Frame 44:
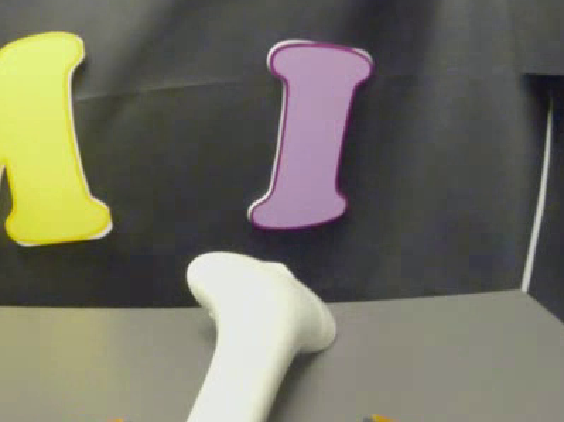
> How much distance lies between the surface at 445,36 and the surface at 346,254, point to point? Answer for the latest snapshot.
362mm
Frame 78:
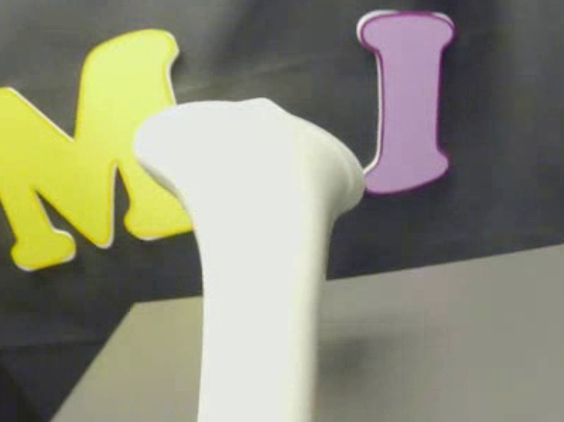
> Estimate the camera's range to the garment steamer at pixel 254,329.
123mm
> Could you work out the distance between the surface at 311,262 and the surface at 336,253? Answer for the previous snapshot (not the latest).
37mm
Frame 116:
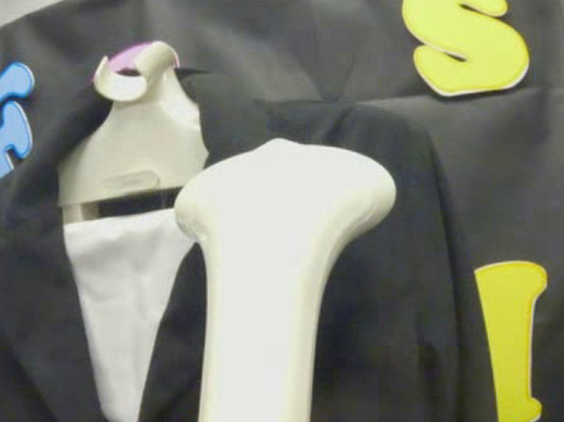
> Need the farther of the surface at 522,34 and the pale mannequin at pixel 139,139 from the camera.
the surface at 522,34
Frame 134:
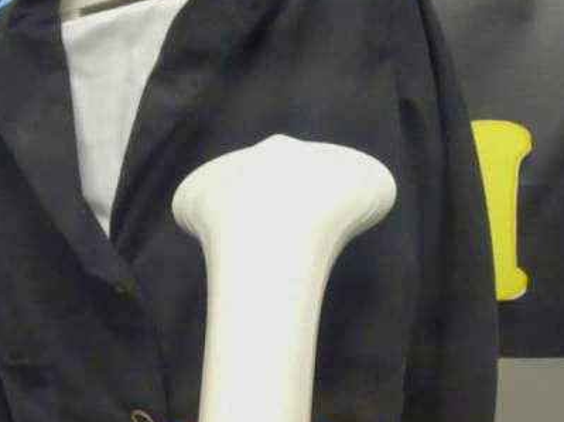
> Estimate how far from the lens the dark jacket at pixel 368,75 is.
287mm
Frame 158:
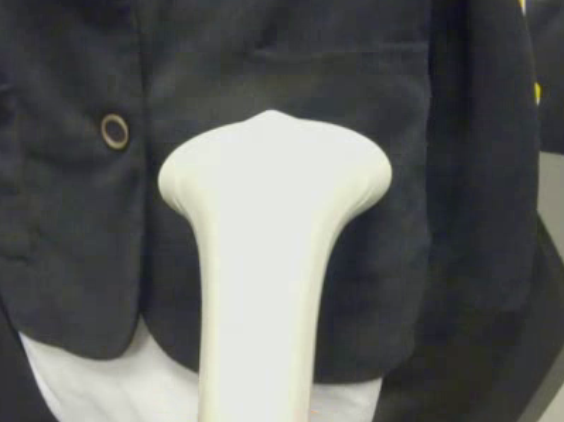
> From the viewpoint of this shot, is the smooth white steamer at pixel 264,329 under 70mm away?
no
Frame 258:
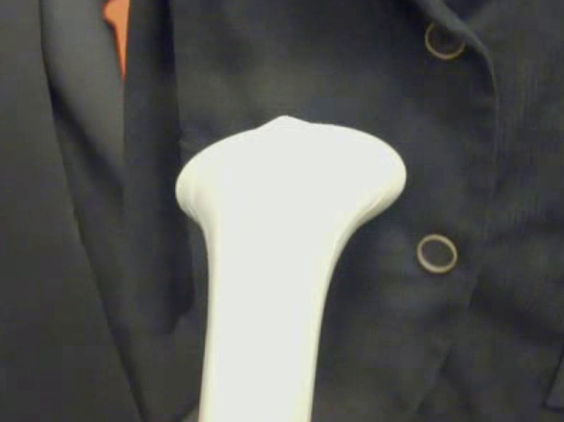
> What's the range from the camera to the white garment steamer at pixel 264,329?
124mm
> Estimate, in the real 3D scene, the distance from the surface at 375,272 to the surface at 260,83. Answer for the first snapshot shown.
320mm
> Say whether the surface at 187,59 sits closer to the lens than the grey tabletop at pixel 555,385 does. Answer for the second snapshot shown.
no
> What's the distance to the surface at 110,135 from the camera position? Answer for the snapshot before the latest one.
273mm
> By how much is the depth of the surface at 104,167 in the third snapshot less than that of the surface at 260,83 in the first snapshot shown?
211mm
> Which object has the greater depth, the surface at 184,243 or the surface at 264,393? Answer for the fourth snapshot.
the surface at 184,243
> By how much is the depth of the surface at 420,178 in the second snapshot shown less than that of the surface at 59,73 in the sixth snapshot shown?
139mm
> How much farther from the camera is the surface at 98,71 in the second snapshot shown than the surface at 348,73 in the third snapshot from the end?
237mm
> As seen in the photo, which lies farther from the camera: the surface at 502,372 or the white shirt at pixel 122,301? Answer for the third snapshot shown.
the surface at 502,372
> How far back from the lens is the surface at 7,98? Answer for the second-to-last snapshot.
280mm
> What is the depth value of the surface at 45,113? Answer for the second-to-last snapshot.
277mm
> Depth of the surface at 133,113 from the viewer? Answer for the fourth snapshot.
300mm
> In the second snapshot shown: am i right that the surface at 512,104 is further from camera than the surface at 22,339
no
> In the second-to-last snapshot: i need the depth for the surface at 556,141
614mm
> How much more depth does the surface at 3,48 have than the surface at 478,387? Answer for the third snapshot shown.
588mm
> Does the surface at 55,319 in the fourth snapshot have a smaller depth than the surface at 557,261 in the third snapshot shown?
yes
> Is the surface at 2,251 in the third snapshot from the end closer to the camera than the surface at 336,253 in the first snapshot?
yes
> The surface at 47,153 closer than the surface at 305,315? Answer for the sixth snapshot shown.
no
